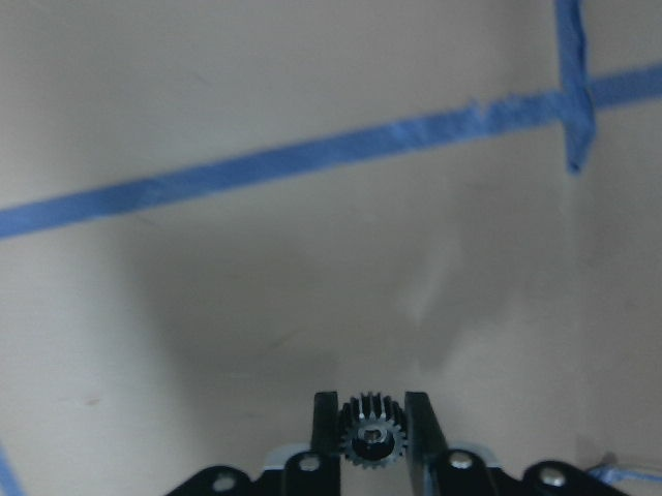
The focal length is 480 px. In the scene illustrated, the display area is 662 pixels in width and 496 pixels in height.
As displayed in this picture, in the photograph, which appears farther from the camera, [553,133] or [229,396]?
[229,396]

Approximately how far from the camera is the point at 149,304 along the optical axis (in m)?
0.173

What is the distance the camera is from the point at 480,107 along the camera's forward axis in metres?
0.149

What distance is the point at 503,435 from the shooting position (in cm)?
18.7

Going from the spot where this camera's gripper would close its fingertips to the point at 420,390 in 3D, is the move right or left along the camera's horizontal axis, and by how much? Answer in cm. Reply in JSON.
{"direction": "right", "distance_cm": 2.0}

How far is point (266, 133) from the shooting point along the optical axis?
6.03 inches

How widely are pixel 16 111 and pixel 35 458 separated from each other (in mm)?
140

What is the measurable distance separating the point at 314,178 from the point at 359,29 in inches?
1.84

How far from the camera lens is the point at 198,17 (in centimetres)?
14.3

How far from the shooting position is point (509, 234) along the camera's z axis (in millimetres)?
162

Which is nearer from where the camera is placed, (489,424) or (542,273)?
(542,273)

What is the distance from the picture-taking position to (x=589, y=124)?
15.0cm

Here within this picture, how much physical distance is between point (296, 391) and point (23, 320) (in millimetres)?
105

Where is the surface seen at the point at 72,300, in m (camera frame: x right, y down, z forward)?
(-0.095, 0.018, 0.174)

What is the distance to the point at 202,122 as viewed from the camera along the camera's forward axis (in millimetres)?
153

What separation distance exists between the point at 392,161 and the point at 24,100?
0.391 ft

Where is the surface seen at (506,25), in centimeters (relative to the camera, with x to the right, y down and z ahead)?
(5.1, -6.6, 14.1)

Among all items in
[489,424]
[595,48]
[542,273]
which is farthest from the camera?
[489,424]

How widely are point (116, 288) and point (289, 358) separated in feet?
0.220

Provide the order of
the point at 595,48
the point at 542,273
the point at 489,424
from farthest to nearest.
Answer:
the point at 489,424 > the point at 542,273 > the point at 595,48

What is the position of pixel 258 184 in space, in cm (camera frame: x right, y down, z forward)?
(-2.5, -2.2, 15.9)

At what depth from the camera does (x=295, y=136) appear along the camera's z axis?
0.503 ft

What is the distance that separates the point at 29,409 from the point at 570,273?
0.211 m

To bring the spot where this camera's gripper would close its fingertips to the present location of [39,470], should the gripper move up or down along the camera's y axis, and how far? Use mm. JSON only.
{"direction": "down", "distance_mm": 35}

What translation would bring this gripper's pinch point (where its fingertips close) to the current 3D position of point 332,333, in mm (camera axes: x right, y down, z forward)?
(-13, -27, 15)

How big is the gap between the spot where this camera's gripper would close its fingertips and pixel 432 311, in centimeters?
4.4

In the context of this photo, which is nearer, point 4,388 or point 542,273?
point 542,273
